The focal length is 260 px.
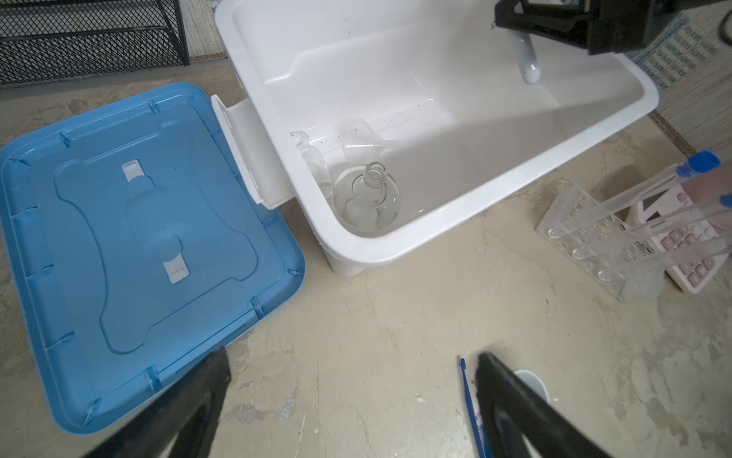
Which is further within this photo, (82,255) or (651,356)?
(651,356)

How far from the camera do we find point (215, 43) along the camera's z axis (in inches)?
16.56

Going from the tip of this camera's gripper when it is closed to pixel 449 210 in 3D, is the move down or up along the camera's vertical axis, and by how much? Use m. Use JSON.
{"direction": "up", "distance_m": 0.057}

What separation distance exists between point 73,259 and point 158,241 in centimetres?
8.3

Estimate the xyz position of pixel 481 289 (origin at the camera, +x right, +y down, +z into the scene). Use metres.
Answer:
(0.162, 0.080, 0.318)

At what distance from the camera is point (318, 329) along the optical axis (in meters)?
0.28

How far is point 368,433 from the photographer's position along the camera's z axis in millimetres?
249

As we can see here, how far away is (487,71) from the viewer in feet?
1.11

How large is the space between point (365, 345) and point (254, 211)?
0.20 meters

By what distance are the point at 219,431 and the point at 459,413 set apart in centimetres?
23.5

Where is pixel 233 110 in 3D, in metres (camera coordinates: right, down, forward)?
(-0.094, -0.082, 0.205)

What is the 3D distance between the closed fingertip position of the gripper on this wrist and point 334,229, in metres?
0.07

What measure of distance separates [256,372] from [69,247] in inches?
9.44

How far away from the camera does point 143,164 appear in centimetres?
32.4

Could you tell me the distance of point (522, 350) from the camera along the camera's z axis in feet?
0.97

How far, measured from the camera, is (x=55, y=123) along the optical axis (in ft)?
1.04

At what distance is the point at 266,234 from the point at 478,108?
0.34 metres

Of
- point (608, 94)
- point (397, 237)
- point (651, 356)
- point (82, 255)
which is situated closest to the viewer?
point (397, 237)

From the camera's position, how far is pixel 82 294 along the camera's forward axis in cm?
26.1

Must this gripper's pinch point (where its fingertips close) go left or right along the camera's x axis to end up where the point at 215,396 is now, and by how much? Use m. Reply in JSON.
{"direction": "left", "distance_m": 0.045}

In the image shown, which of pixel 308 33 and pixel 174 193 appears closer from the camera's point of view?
pixel 308 33

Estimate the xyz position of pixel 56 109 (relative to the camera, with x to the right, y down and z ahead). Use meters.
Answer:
(-0.402, -0.142, 0.348)

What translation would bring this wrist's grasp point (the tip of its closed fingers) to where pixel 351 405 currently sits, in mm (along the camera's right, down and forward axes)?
(1, 122, 163)

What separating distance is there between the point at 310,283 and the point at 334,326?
53 millimetres

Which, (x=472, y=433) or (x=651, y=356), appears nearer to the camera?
(x=472, y=433)

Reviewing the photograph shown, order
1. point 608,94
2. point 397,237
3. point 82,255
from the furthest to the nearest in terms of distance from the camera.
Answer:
point 82,255 → point 608,94 → point 397,237

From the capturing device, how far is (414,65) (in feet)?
1.16
